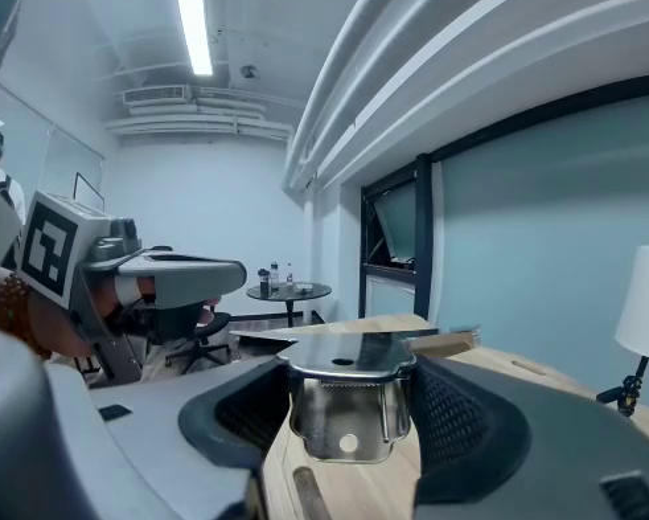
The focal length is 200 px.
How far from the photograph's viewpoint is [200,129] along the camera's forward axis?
88.84 inches

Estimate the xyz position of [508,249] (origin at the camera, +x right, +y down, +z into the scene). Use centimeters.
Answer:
(93.0, -5.3, 77.1)

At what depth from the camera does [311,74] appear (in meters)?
1.954

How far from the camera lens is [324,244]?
2.609 m

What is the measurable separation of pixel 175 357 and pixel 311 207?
2.371 m

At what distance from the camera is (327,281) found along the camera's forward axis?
2.524 metres

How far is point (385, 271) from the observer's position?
1.787 m

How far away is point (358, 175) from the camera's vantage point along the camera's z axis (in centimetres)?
178.2

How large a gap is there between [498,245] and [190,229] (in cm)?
338.9

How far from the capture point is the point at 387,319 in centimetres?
97.8

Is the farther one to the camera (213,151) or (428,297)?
(213,151)

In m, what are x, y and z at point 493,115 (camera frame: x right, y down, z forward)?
(0.816, -0.722, 0.645)

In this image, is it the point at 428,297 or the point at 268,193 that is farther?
the point at 268,193

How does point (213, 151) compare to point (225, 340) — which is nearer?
point (225, 340)

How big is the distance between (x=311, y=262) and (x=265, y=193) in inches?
49.71

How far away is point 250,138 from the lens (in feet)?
9.065

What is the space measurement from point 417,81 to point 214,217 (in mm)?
2855
